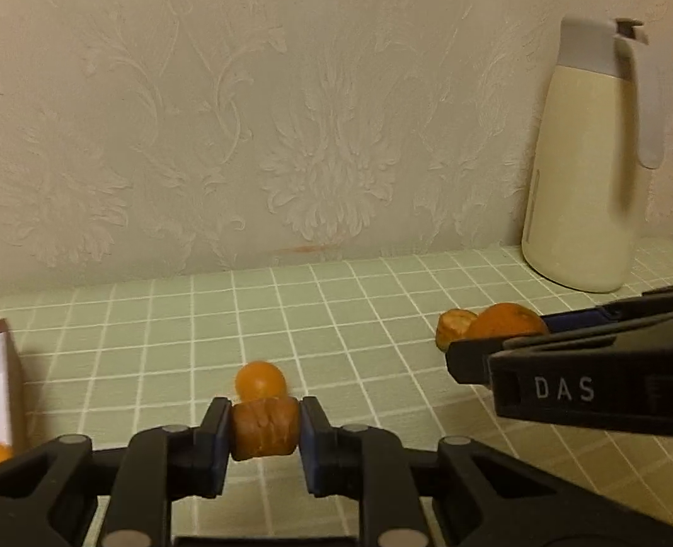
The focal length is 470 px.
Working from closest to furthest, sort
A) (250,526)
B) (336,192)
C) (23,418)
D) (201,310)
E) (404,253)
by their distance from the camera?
(250,526) → (23,418) → (201,310) → (336,192) → (404,253)

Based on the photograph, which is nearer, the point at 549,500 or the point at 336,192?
the point at 549,500

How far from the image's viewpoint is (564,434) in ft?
0.897

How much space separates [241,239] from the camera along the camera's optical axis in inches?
18.39

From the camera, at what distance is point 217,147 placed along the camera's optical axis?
16.55 inches

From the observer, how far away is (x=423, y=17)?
16.23 inches

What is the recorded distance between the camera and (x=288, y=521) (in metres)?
0.216

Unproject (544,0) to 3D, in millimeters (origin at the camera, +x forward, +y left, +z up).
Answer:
(429, -246, 307)

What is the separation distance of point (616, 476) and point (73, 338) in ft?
1.375

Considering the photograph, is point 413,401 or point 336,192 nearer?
point 413,401

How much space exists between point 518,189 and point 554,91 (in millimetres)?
143

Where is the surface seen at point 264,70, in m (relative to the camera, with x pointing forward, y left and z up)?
(0.400, 0.061, 0.187)

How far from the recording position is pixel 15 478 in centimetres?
6.9

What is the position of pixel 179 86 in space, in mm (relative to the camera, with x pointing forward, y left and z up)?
(384, 137, 172)

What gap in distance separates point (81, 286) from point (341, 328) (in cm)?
27.9

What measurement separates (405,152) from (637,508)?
15.13 inches

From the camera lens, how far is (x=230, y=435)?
129 mm

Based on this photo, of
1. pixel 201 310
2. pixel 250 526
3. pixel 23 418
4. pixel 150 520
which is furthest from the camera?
pixel 201 310

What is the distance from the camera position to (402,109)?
45.1 centimetres

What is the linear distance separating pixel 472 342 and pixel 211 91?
1.073ft

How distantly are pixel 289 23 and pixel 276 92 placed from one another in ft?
0.224

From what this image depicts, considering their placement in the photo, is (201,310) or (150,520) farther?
(201,310)

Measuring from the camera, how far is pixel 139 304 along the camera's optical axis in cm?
39.2
